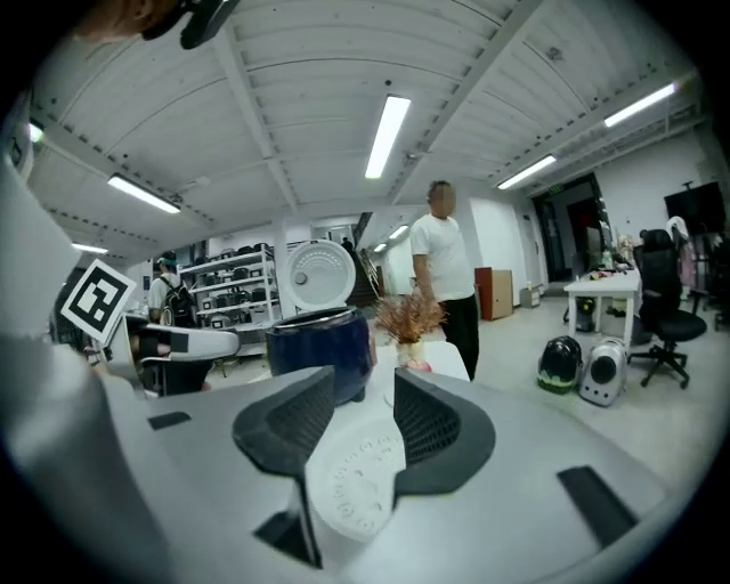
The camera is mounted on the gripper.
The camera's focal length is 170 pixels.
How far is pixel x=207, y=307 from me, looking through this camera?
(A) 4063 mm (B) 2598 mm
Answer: (B)
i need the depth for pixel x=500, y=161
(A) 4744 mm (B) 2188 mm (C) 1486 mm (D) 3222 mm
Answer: (B)
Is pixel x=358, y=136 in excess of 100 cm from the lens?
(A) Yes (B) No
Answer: (A)
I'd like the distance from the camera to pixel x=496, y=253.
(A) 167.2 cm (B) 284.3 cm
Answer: (B)
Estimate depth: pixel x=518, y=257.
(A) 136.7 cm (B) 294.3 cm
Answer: (B)
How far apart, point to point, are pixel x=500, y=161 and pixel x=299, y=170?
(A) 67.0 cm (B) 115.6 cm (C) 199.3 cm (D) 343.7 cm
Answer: (D)
